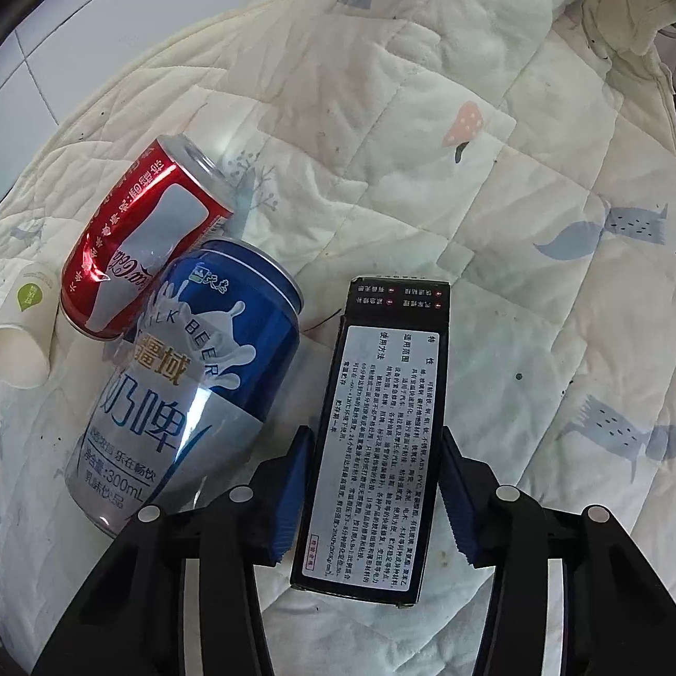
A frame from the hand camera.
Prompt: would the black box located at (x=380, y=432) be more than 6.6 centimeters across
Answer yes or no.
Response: No.

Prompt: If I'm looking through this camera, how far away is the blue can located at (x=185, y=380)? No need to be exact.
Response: 8 centimeters.

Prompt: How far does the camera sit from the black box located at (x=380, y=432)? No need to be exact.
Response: 11 centimeters.

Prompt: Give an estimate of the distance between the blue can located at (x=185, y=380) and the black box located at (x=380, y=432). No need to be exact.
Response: 7 centimeters.

